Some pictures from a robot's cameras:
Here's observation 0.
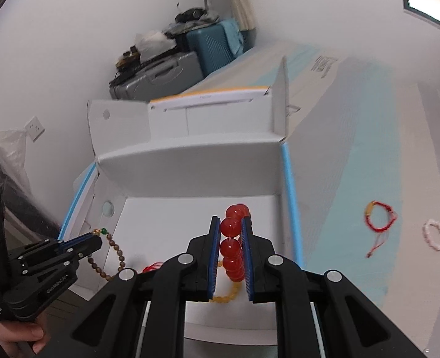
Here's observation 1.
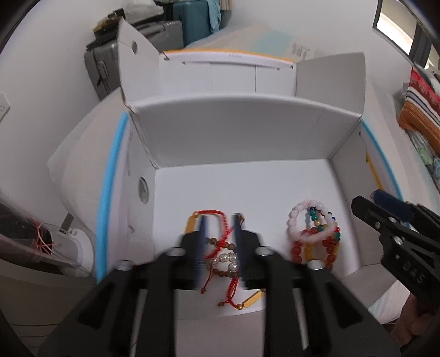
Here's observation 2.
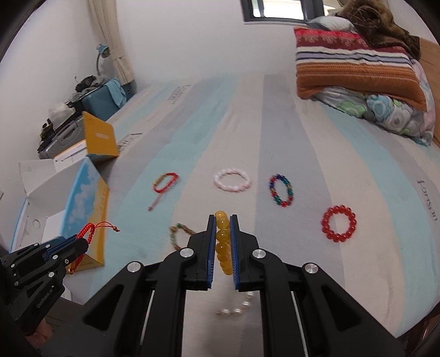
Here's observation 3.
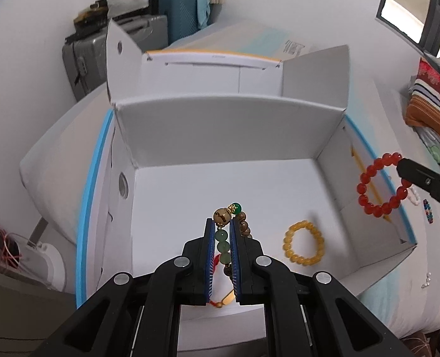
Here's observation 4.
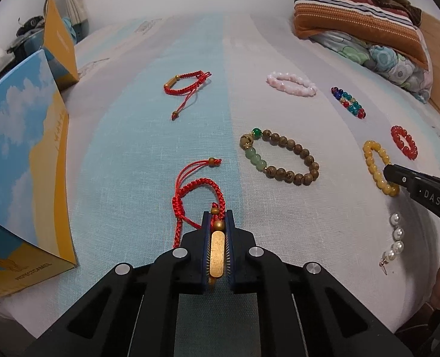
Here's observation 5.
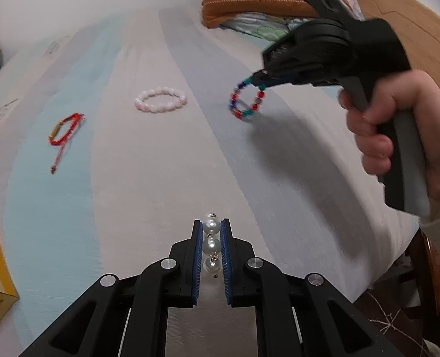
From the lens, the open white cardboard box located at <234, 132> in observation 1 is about 207 mm away.
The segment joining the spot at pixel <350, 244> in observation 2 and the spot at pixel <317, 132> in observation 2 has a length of 379 mm.
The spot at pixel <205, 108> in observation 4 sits 187 mm from the camera.
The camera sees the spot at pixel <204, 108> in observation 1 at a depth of 169 mm.
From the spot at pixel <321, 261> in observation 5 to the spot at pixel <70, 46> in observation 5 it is 1028 mm.
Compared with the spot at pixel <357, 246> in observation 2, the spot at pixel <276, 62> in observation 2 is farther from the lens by 690 mm.
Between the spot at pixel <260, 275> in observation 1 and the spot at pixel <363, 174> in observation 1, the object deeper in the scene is the spot at pixel <363, 174> in observation 1.
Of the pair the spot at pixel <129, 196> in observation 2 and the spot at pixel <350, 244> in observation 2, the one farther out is the spot at pixel <129, 196> in observation 2.
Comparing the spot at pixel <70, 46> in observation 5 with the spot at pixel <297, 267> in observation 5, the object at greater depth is the spot at pixel <70, 46> in observation 5.
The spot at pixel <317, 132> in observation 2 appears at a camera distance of 471 mm.
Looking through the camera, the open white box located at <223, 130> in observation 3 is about 256 mm away.
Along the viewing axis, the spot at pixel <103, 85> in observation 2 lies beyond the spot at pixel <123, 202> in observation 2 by 543 mm.
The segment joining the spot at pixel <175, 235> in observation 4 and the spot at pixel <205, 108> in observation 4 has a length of 135 mm.
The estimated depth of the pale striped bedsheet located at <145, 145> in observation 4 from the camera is 156 mm.
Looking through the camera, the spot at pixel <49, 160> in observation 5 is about 181 mm away.
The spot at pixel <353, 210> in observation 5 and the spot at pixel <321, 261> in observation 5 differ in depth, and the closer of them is the spot at pixel <321, 261> in observation 5.
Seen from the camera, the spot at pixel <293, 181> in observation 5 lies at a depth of 212 mm.
